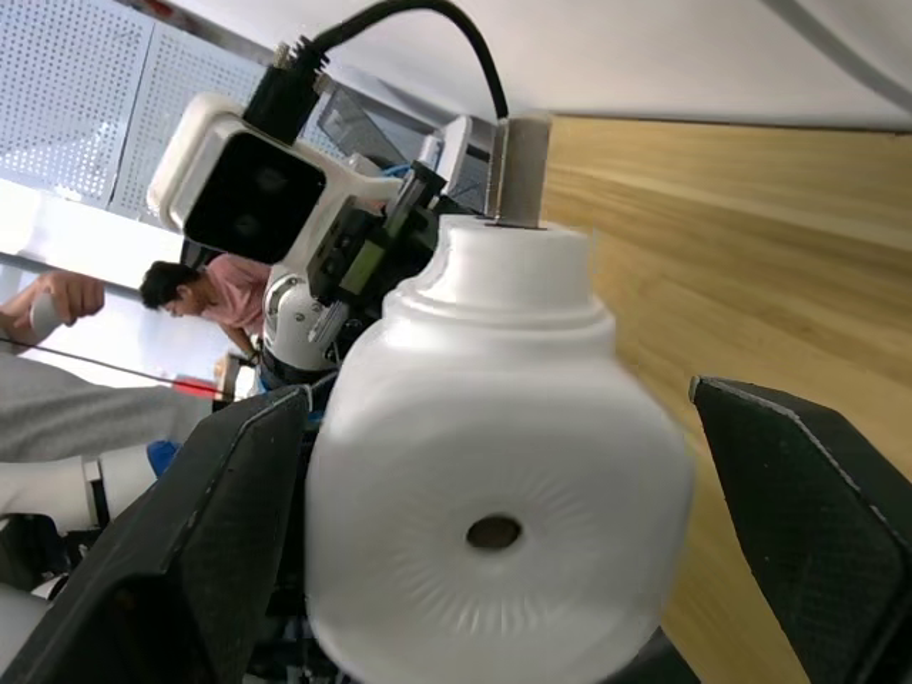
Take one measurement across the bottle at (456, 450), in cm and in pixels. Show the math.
True span ≈ 5.7 cm
Edge pixels: (314, 450), (687, 450)
Apparent span = 687 - 314 = 373 px
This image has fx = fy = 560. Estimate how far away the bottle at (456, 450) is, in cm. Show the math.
Depth = focal length · true span / apparent span = 560 · 5.7 / 373 = 8.6 cm
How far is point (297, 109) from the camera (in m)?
0.186
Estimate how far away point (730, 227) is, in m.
0.350
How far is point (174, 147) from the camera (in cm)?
18.0
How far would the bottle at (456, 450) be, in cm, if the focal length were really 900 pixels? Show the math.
Depth = focal length · true span / apparent span = 900 · 5.7 / 373 = 13.8 cm
